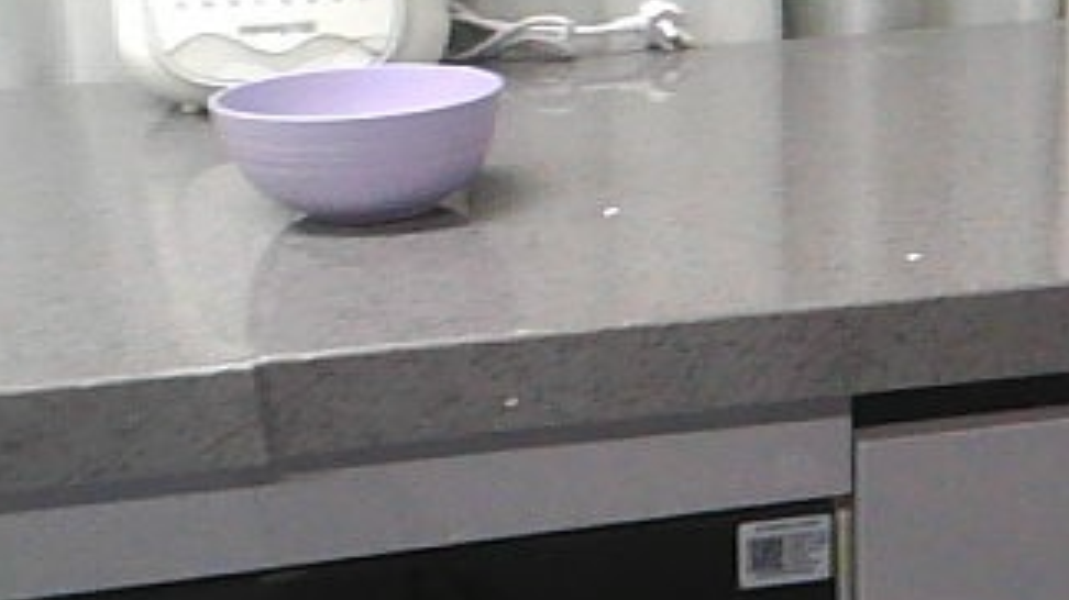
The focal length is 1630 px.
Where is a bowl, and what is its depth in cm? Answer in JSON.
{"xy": [364, 146], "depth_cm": 72.4}
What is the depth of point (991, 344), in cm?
65.2
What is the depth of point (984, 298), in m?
0.643
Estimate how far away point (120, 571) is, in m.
0.626
